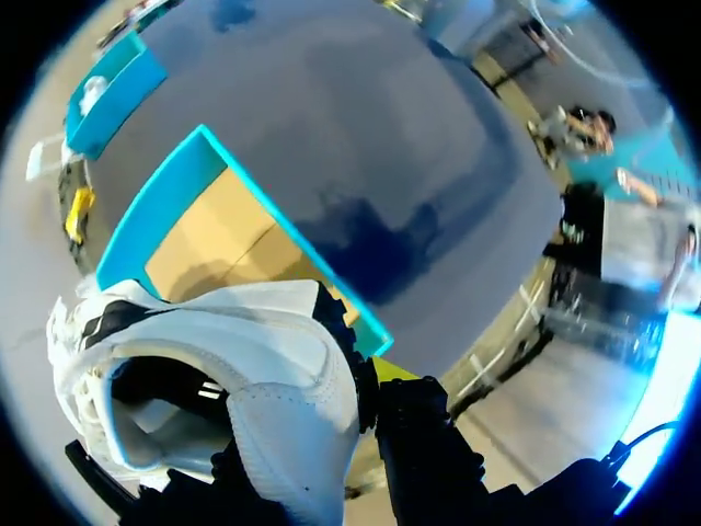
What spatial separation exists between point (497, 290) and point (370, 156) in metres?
0.39

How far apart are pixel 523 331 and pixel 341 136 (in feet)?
6.00

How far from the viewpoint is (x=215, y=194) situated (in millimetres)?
345

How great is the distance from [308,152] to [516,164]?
501 millimetres

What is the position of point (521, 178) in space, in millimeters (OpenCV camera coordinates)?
(439, -228, 432)

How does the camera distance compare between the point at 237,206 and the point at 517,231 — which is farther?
the point at 517,231

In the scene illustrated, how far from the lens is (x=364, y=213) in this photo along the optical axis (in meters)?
0.39

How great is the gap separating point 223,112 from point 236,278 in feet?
1.10

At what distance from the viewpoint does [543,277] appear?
1.34 metres

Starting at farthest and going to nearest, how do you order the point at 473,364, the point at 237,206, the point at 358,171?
the point at 473,364 > the point at 358,171 > the point at 237,206

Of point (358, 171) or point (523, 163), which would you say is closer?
point (358, 171)

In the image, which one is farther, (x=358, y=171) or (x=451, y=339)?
(x=451, y=339)

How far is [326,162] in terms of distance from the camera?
1.223 ft

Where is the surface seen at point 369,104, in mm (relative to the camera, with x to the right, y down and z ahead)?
(42, -322, 373)

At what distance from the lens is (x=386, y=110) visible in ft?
1.24

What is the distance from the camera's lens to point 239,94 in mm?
336

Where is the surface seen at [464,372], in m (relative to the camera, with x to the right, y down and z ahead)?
(0.796, 0.711, 1.329)

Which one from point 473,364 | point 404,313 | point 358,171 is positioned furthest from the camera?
point 473,364

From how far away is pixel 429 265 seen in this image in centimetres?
41.1

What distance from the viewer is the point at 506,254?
0.44 metres

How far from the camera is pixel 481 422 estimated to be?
1073mm

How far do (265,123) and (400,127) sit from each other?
258mm

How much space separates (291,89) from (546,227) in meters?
0.70
